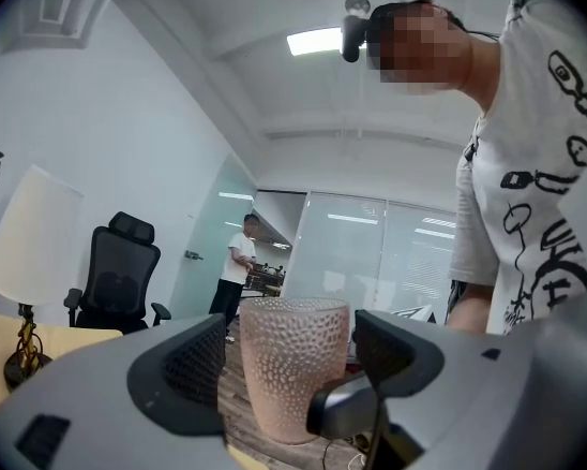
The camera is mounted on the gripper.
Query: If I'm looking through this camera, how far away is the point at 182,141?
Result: 128.9 cm
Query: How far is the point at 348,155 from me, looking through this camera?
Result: 231.7 cm
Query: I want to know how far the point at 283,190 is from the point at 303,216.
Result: 55.1 cm
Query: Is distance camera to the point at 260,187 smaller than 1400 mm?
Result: No
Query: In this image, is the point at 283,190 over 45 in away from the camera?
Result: Yes
